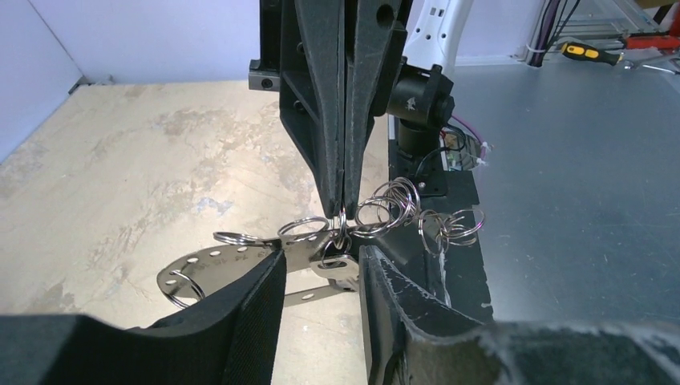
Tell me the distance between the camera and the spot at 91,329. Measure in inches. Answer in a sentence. The camera's distance to the spot at 91,329 comes out to 1.4 inches.
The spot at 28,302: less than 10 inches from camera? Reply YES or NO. NO
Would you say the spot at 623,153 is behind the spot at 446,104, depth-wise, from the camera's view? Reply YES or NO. YES
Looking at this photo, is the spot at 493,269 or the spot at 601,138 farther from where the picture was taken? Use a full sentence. Measured from the camera, the farther of the spot at 493,269 and the spot at 601,138 is the spot at 601,138.
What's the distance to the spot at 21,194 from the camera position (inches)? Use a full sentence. The spot at 21,194 appears at a camera distance of 22.4 inches.
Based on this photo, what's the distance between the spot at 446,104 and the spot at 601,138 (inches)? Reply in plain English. Straight-line distance, the spot at 446,104 to the spot at 601,138: 11.9 inches.
